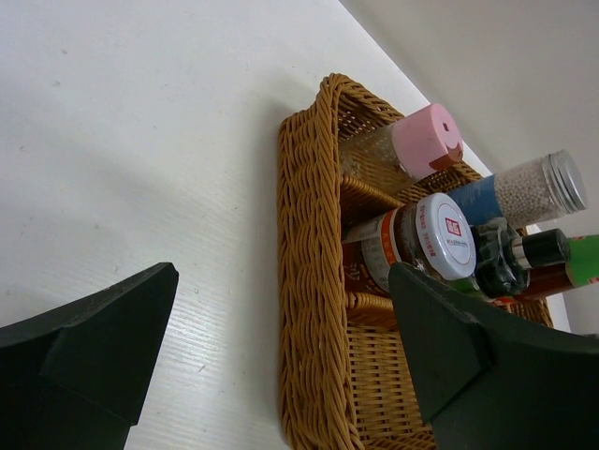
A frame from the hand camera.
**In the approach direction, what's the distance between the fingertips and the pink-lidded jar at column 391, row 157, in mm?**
132 millimetres.

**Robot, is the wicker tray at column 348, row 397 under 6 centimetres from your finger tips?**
No.

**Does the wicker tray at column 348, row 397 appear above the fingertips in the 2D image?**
No.

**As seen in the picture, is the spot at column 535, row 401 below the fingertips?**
Yes.

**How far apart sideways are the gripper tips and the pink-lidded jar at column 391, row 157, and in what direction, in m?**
Right 0.079 metres.

